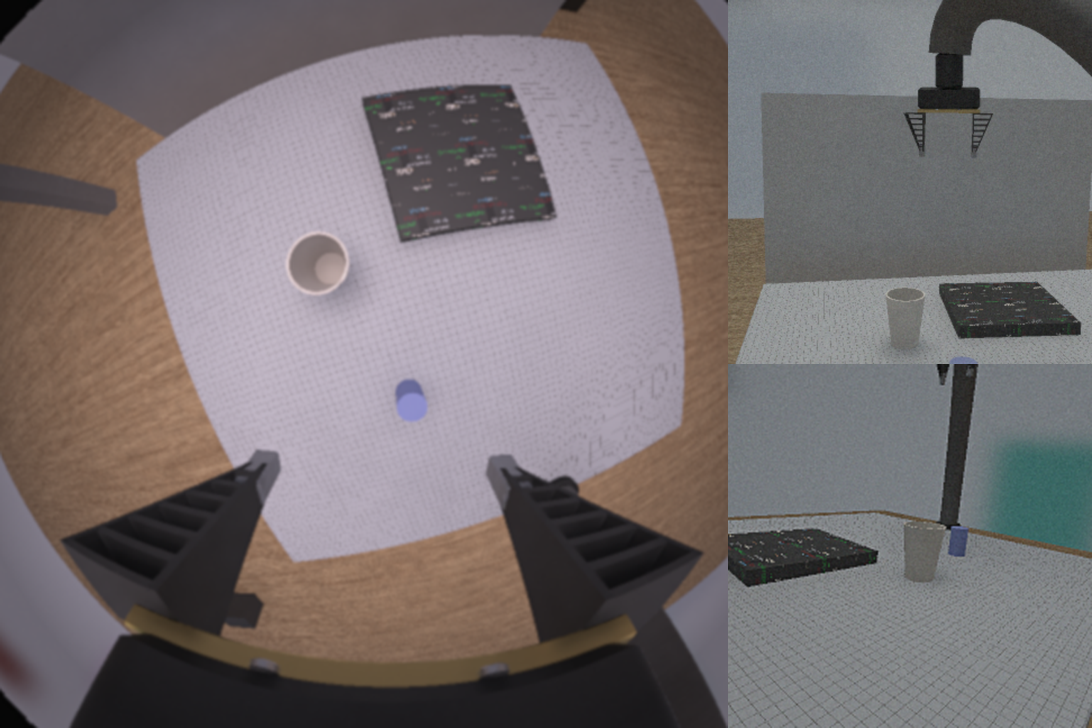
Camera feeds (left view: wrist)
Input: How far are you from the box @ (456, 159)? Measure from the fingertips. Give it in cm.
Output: 43.1 cm
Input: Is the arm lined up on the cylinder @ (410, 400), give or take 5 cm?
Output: No
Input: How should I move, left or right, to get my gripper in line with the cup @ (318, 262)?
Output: Left
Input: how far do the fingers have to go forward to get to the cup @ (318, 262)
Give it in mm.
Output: 358 mm
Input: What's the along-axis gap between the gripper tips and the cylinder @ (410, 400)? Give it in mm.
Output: 290 mm
